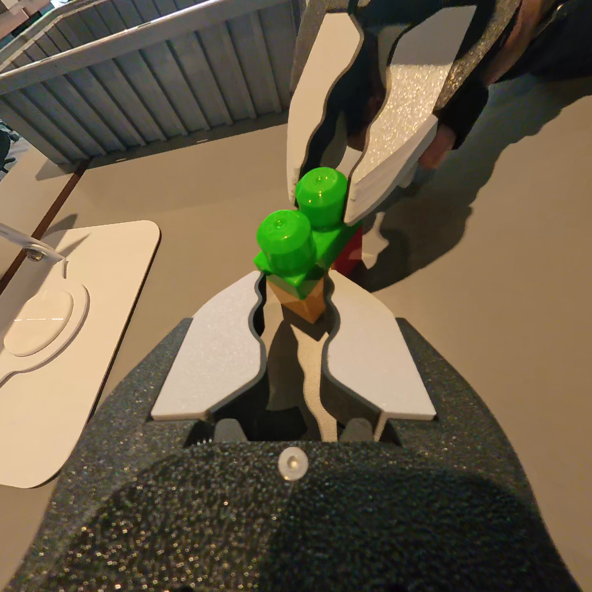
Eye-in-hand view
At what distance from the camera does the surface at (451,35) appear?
100 mm.
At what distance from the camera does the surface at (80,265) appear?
250 mm.
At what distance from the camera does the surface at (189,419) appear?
61 mm.
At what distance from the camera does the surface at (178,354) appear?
77 mm.
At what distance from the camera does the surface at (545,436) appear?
120 mm.
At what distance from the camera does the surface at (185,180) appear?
283 mm.
